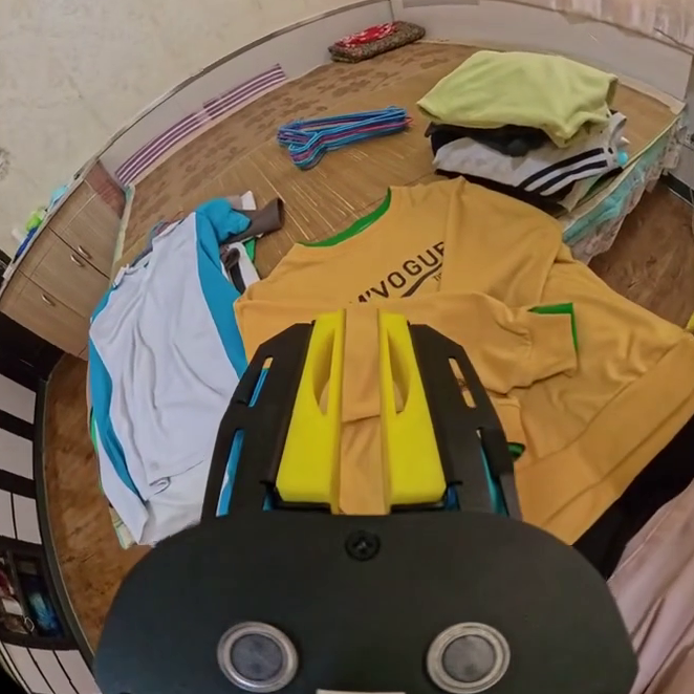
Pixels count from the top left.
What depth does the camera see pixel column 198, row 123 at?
137.3 centimeters
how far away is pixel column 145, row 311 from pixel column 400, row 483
74.1 centimeters
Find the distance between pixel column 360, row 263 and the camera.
48.5 centimeters
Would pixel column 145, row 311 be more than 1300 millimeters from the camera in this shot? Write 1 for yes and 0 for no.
0
